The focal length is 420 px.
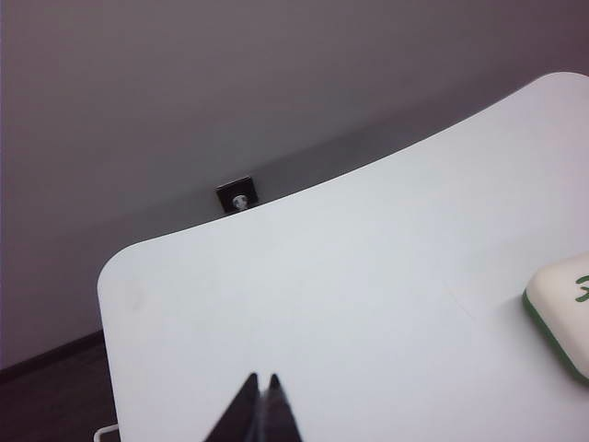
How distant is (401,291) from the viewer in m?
0.43

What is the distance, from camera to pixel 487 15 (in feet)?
2.80

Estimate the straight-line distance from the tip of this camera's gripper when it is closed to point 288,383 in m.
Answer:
0.32

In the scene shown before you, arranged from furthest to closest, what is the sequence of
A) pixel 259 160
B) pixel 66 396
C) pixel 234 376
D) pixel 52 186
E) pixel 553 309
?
pixel 66 396
pixel 259 160
pixel 52 186
pixel 234 376
pixel 553 309

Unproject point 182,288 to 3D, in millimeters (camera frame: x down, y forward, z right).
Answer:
(75, 470, -134)

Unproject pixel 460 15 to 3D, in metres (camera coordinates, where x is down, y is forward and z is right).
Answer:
(-0.407, 0.826, 0.311)

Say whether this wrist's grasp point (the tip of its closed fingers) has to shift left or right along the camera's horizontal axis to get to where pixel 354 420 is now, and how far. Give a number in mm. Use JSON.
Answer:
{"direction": "right", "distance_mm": 55}

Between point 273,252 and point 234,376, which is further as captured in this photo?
point 273,252

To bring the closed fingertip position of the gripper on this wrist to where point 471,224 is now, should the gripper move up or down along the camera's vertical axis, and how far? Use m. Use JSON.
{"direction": "up", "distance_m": 0.036}

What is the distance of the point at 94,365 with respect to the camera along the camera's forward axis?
117.4 cm

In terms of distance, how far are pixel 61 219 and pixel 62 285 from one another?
0.23 m

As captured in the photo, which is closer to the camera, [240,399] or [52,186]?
[240,399]

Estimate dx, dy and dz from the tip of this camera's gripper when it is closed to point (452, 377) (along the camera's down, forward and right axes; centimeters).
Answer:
(10.1, 28.1, 14.4)

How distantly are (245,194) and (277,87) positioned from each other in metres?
0.28

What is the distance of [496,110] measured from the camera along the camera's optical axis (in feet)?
1.92

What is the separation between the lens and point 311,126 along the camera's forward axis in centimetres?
89.8

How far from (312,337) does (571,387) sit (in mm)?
230

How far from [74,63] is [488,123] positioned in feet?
1.97

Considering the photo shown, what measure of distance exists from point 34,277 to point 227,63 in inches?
25.05

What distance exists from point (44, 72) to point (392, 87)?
25.27 inches

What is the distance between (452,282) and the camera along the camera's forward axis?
43.4cm

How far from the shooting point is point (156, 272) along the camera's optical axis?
19.17 inches

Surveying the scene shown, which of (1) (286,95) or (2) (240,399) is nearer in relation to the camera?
(2) (240,399)

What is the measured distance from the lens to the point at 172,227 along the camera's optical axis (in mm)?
969

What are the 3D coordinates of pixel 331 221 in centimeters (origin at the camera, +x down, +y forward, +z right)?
(-0.1, 50.2, 3.5)

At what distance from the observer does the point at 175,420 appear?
0.39 meters

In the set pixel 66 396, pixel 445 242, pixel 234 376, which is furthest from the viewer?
pixel 66 396
